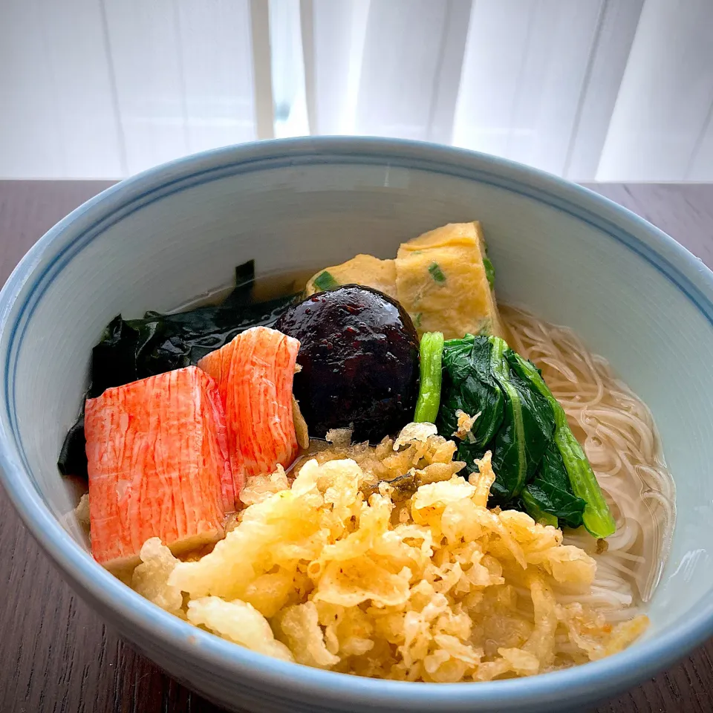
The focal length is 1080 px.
Looking at this picture, how long is the wakame seaweed @ (166, 347)? No need to be exact. Tell me briefly. Answer: Looks like 7 centimetres.
is the imitation crab stick @ (157, 466) thinner than 6 centimetres across
(yes/no) Answer: Yes.
Along the viewing direction, how far away is the rolled omelette slice @ (431, 281)? No need to be exact. Tell me briefly. Answer: The rolled omelette slice @ (431, 281) sits about 27 centimetres away.
How wide is the noodle soup, so I know how far to open the claw? No need to be exact. Tell me briefly. Answer: About 13 centimetres, judging by the image.
